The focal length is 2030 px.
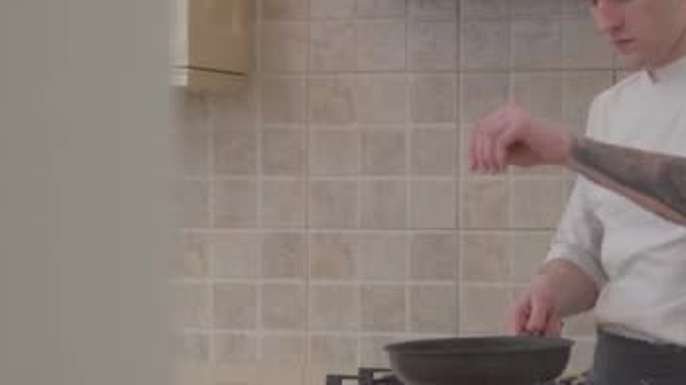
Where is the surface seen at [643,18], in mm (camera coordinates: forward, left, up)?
(3255, -484, 280)

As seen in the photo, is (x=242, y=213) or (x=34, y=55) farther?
(x=242, y=213)

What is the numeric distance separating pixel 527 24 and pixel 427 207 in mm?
462

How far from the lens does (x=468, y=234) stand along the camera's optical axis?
4489 millimetres

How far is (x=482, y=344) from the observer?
3.24 meters

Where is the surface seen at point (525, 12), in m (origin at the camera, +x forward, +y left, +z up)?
(4.44, -0.40, 0.39)

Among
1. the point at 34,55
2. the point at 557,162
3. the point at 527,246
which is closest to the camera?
the point at 34,55

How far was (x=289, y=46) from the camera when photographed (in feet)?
15.1

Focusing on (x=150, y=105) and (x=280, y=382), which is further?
(x=280, y=382)

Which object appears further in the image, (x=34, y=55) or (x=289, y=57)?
(x=289, y=57)

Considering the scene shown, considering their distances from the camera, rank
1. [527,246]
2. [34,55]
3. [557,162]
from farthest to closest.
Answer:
[527,246] → [557,162] → [34,55]

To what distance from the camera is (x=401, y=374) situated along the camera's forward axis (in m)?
3.04

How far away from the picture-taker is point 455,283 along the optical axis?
4.49m

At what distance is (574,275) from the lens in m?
3.36

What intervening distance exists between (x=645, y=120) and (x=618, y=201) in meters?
0.15

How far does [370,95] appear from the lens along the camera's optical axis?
179 inches

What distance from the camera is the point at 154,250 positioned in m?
0.42

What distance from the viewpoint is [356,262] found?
180 inches

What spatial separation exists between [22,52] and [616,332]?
2947 mm

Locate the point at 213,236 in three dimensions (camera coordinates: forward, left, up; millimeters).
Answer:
(4651, 297, -101)

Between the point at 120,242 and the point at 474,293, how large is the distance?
4087 millimetres

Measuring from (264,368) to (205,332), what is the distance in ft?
0.54

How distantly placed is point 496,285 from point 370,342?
1.04ft
